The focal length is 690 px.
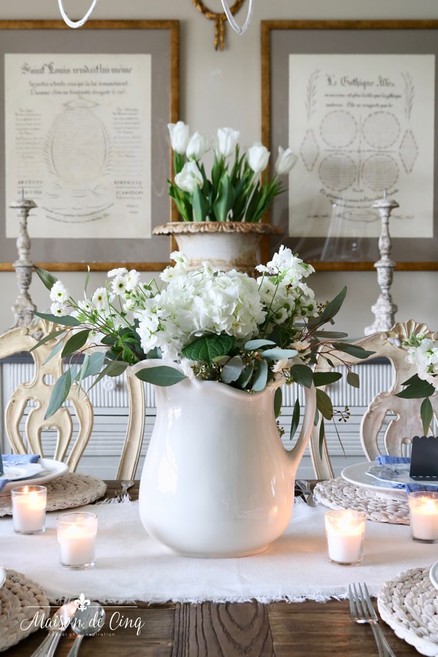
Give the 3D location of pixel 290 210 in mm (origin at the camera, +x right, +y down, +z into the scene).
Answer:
(247, -407, 2369)

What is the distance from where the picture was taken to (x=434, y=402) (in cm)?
156

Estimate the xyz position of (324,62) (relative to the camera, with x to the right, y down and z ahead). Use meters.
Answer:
(0.36, -0.91, 2.35)

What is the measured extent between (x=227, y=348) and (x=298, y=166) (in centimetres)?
171

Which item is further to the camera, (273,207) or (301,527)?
(273,207)

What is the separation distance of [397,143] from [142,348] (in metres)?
1.81

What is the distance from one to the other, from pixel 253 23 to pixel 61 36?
0.66m

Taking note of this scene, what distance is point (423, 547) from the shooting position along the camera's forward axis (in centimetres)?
87

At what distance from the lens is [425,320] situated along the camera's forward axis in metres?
2.41

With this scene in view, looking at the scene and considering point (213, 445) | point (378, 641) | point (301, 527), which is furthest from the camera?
point (301, 527)

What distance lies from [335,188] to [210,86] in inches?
21.7

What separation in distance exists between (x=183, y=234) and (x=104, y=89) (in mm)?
668

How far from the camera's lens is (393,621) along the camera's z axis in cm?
63

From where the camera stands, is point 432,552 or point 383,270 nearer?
point 432,552

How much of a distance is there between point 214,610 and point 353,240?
1.84m

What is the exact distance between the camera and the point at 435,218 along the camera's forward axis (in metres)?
2.37

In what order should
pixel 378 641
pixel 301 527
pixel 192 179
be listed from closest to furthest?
pixel 378 641, pixel 301 527, pixel 192 179

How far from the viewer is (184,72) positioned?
235 centimetres

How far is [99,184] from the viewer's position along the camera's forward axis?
7.78 ft

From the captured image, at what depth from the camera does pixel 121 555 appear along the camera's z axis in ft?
2.77

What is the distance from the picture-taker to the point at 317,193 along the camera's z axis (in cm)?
238

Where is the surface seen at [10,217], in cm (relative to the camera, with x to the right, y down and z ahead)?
(-72, -38, 238)
